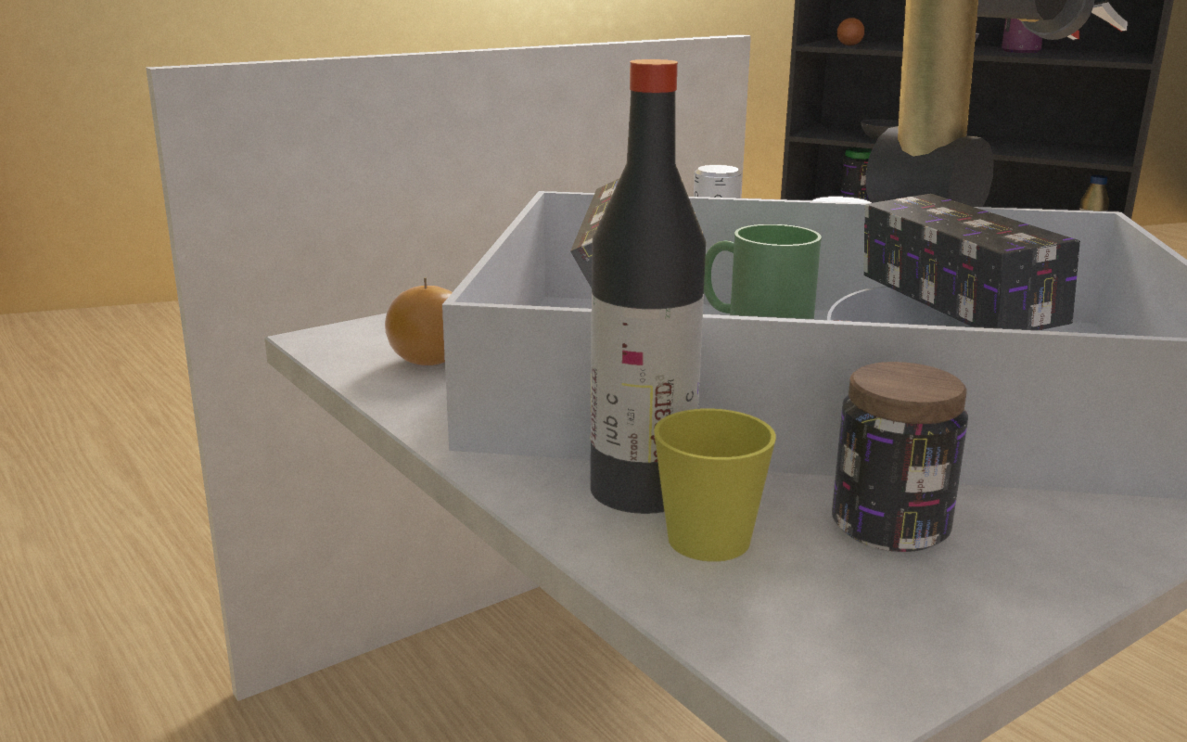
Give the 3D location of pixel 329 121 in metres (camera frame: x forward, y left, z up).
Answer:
(1.321, 0.321, 0.304)

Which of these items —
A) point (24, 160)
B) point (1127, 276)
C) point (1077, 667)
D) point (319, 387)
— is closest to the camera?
point (1077, 667)

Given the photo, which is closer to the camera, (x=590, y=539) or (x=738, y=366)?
(x=590, y=539)

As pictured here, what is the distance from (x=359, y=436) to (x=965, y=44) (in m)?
0.731

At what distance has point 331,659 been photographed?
1.566 metres

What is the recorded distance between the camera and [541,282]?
46.39 inches

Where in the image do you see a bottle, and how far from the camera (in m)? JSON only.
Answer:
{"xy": [644, 301], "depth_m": 0.700}

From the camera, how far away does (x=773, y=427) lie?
2.640 feet

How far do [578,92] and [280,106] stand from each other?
0.430 m

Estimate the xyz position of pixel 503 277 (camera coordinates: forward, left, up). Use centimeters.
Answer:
(98.0, 8.2, 8.4)

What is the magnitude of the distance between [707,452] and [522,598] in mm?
1062

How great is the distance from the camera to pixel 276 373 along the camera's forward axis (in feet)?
4.530

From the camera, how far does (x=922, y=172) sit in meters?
1.167

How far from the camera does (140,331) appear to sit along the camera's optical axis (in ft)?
9.508

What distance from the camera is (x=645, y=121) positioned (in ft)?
2.236

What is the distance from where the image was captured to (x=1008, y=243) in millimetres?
873

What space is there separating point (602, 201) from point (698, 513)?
0.395m

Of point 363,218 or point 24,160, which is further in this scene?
point 24,160

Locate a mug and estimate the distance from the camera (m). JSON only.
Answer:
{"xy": [769, 272], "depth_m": 1.014}
